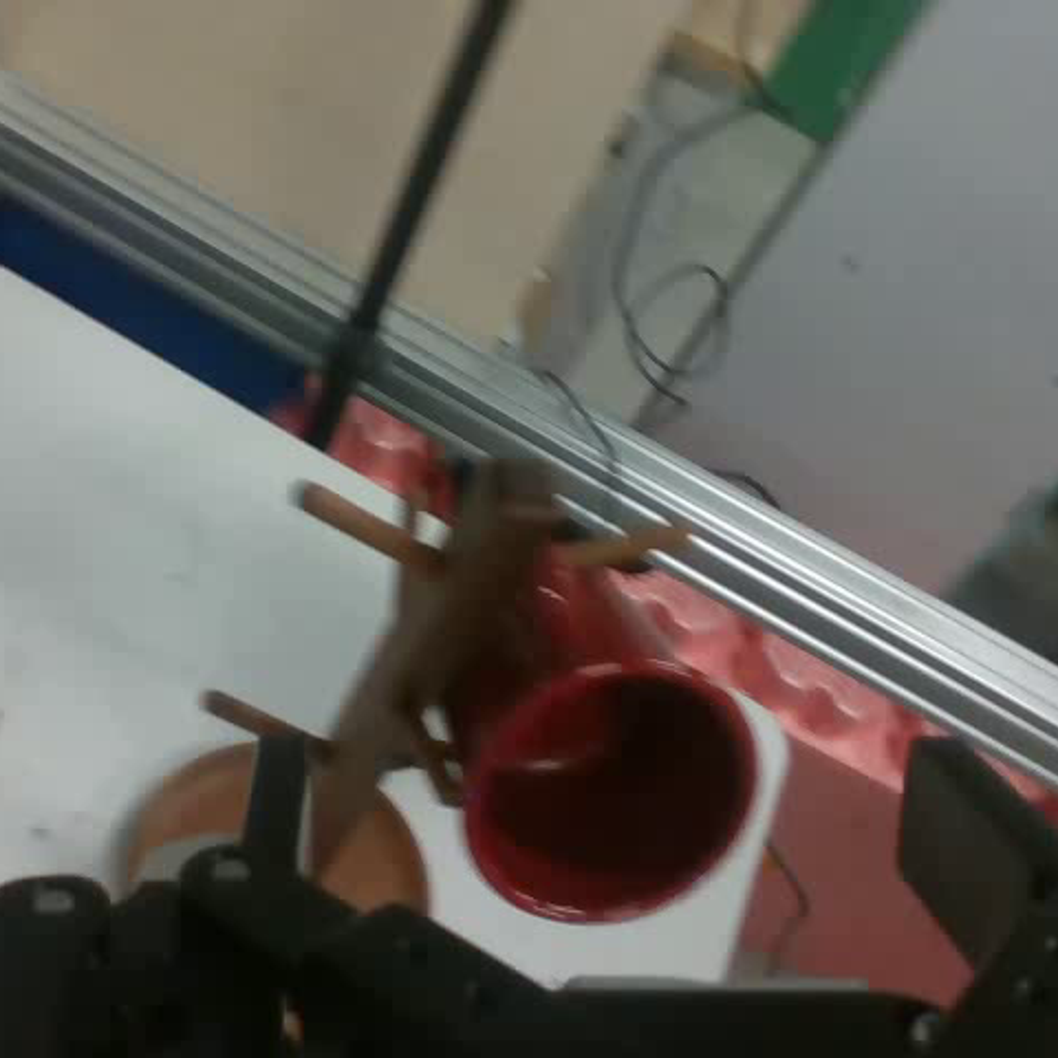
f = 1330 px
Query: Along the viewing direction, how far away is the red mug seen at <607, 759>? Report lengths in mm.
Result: 499 mm
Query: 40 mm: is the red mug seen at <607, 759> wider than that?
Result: yes
